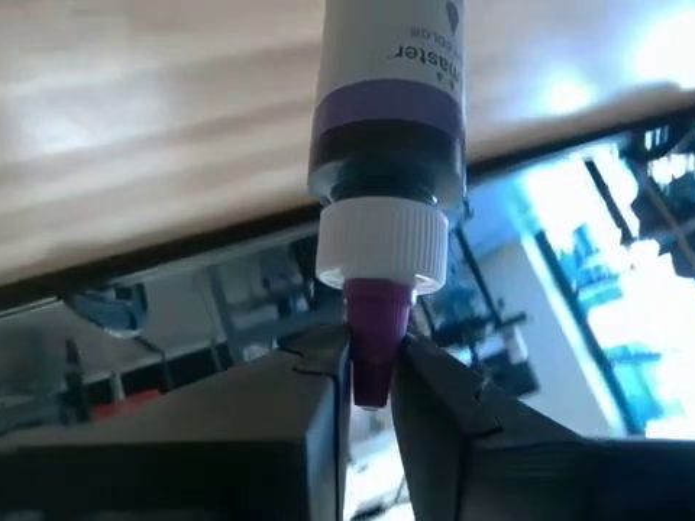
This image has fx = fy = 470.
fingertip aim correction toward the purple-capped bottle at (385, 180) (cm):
right: 0.1, then up: 3.7
